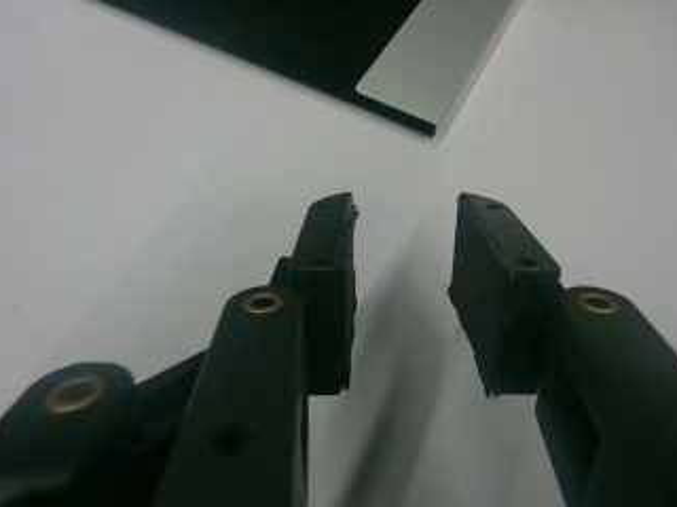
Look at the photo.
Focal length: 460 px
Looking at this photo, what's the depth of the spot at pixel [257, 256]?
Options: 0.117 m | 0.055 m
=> 0.117 m
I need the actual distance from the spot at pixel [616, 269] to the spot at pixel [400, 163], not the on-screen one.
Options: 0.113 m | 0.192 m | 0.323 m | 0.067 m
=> 0.067 m
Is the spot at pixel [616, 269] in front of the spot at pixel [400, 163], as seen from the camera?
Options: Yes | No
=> Yes
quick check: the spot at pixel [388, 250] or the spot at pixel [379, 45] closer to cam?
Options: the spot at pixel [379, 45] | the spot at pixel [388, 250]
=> the spot at pixel [388, 250]
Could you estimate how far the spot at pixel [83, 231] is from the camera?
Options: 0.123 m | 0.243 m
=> 0.123 m
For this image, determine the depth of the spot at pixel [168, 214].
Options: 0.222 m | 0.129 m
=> 0.129 m
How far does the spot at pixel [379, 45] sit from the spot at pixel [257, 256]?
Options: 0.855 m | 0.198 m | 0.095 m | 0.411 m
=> 0.095 m
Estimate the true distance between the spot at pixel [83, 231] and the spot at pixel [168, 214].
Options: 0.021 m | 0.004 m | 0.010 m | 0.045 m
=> 0.021 m
